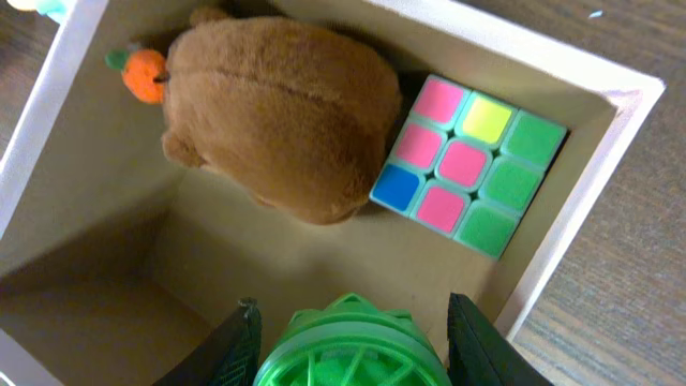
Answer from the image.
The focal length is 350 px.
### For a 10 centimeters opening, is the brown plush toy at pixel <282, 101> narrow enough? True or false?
True.

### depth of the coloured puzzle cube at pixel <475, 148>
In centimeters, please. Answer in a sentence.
In this image, the depth of the coloured puzzle cube at pixel <475, 148> is roughly 12.1 centimeters.

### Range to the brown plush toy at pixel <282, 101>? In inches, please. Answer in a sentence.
Measured from the camera, the brown plush toy at pixel <282, 101> is 4.2 inches away.

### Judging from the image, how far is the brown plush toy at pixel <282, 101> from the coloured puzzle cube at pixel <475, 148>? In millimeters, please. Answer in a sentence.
Going straight from the brown plush toy at pixel <282, 101> to the coloured puzzle cube at pixel <475, 148> covers 68 millimeters.

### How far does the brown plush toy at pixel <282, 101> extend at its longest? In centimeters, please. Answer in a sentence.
The actual length of the brown plush toy at pixel <282, 101> is close to 8.7 centimeters.

